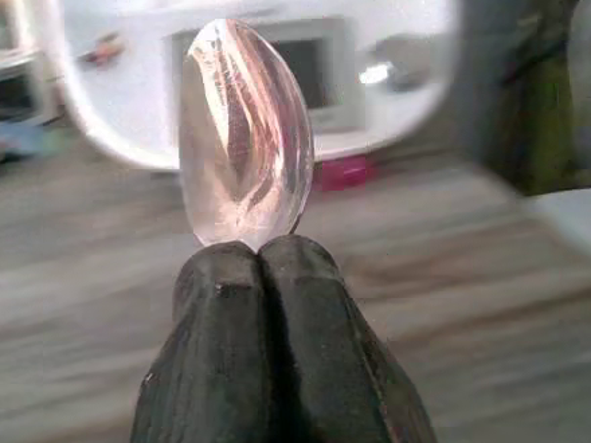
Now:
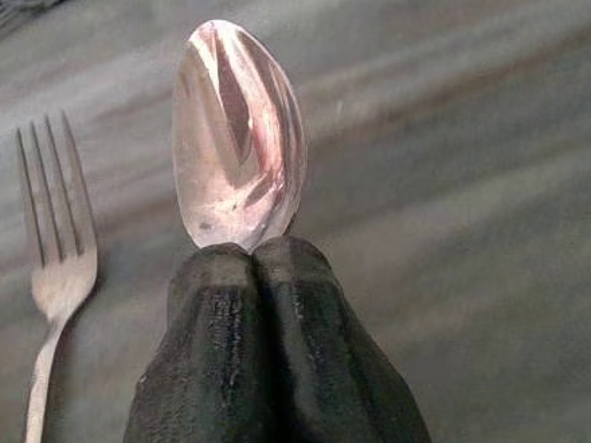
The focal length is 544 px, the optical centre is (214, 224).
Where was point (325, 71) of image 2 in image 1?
hidden
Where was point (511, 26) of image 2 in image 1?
hidden
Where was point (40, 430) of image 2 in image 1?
out of view
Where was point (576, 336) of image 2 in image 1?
out of view
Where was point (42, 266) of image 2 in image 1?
out of view
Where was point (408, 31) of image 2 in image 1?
hidden
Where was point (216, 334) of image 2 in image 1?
on the gripper
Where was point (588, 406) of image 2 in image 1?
out of view
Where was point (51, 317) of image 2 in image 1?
out of view
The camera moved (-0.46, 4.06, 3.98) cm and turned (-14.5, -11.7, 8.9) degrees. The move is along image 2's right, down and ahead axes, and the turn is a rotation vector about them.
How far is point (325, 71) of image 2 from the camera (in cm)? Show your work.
Match in image 1: hidden, so can't triangulate
Depth ≈ 18.6 cm
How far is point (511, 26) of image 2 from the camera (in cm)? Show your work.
Match in image 1: hidden, so can't triangulate
Depth ≈ 17.0 cm
